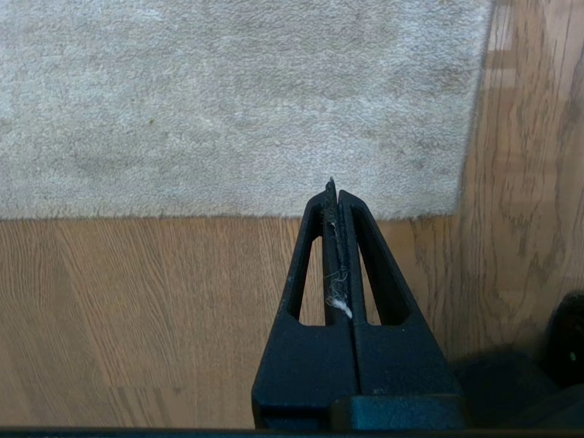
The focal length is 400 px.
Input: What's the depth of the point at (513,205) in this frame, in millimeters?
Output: 458
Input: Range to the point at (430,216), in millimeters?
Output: 472
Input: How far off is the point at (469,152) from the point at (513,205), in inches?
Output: 3.5
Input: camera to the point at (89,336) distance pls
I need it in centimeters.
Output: 57.7
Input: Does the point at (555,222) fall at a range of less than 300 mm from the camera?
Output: No.
